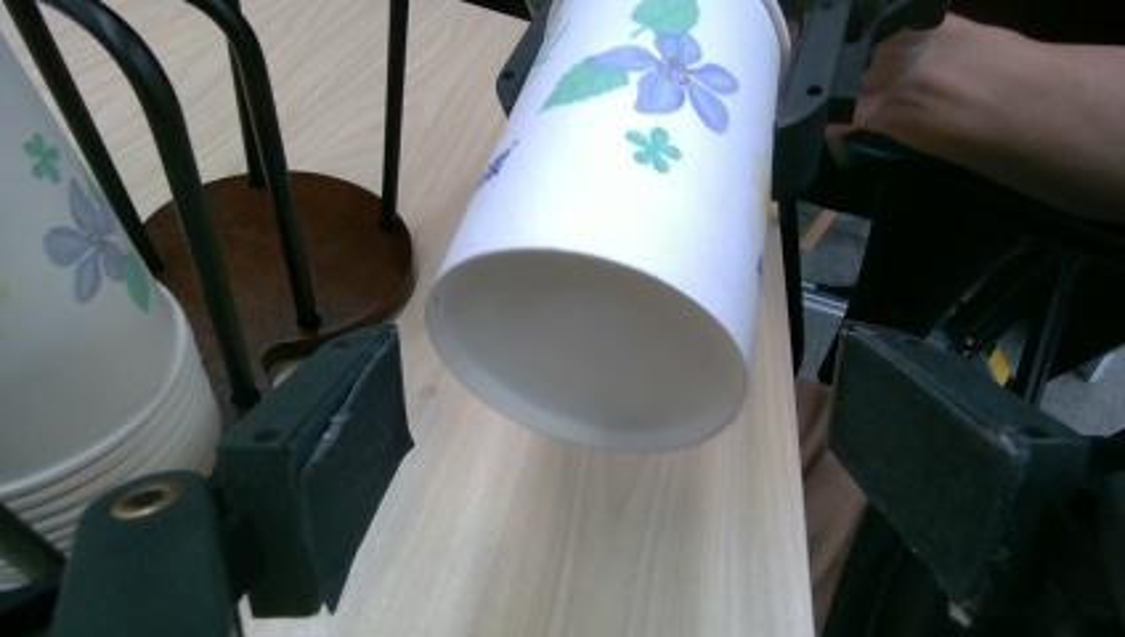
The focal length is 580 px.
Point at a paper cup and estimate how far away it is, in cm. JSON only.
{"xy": [593, 303], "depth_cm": 8.4}
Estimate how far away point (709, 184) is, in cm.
8.7
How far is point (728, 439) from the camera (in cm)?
23.3
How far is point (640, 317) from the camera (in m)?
0.083
